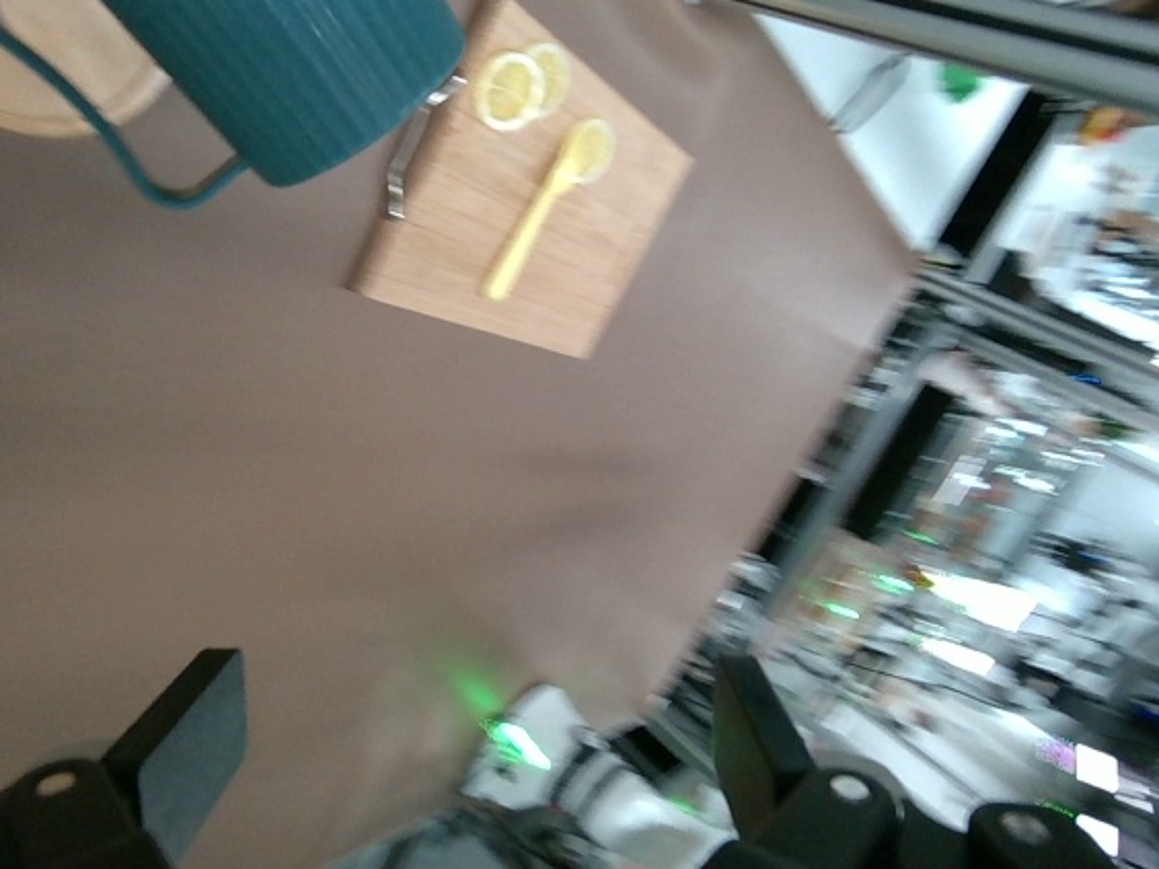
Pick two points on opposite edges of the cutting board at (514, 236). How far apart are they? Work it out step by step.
Real size ~ 23.6 cm
Edge pixels: (473, 326), (591, 71)
Apparent size = sqrt((591 - 473)**2 + (326 - 71)**2) = 281 px
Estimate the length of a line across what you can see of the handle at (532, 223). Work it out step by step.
Real size ~ 11.9 cm
Edge pixels: (490, 299), (558, 177)
Apparent size = sqrt((558 - 490)**2 + (299 - 177)**2) = 140 px
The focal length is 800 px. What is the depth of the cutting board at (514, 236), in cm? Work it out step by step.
Distance = focal length * real size / apparent size = 800 * 23.6 / 281 = 67.2 cm
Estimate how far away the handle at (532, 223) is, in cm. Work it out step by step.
Distance = focal length * real size / apparent size = 800 * 11.9 / 140 = 68.0 cm
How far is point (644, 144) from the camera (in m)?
0.759
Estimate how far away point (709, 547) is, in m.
1.580
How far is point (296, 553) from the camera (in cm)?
71.5
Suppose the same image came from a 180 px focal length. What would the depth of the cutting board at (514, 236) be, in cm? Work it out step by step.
Distance = focal length * real size / apparent size = 180 * 23.6 / 281 = 15.1 cm
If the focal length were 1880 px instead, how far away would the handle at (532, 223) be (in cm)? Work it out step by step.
Distance = focal length * real size / apparent size = 1880 * 11.9 / 140 = 159.8 cm
